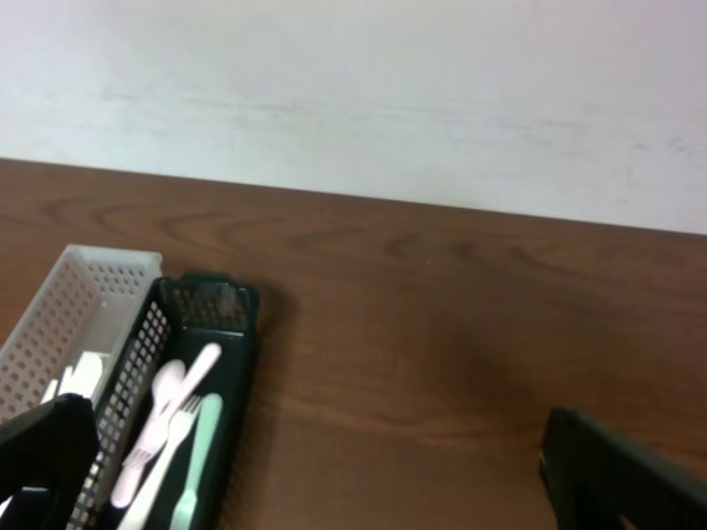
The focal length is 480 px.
The z-distance from the camera to the point at (x=694, y=236) is 0.68 m.
The estimated distance from the point at (x=308, y=429) to the point at (x=694, y=236) is 0.58 m.
The point at (x=308, y=429) has a depth from the camera of 0.50 m.
Measured from the camera, the point at (x=380, y=292) sits behind the point at (x=340, y=440) by 0.12 m.
Measured from the camera, the point at (x=366, y=243) is 0.67 m away.
The point at (x=613, y=178) appears at a camera distance of 0.64 m.
The point at (x=243, y=498) sits 0.46 m from the camera.
Straight-line distance, the point at (x=380, y=292) to the point at (x=613, y=178): 0.33 m.
